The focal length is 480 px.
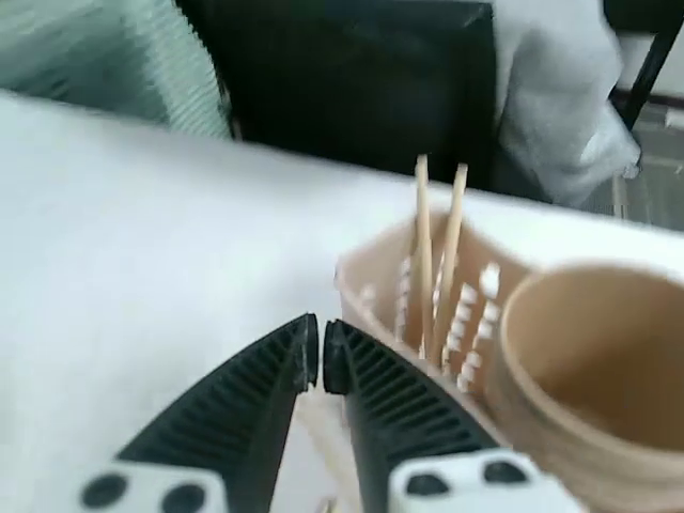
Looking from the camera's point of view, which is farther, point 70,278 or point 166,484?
point 70,278

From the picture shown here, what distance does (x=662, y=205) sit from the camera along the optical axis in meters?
1.49

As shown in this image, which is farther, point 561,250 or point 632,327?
point 561,250

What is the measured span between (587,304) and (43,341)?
372mm

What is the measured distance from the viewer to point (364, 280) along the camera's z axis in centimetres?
22.3

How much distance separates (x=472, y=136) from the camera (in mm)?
547

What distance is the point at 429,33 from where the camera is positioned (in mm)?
428

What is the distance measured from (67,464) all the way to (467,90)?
18.02 inches

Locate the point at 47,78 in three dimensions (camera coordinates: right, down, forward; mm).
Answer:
(-493, -290, 783)

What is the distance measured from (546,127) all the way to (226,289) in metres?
0.36

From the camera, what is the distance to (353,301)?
0.20 meters

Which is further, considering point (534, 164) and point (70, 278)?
point (534, 164)

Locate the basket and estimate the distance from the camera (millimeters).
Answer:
(369, 282), 227 millimeters

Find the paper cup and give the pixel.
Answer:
[597,354]

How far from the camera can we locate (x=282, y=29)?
47.0 centimetres

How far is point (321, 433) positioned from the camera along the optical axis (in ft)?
1.04

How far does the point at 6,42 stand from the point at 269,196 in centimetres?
56.5

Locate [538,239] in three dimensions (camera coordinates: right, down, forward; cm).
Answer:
(17.0, -1.5, 44.0)

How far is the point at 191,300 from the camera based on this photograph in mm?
391
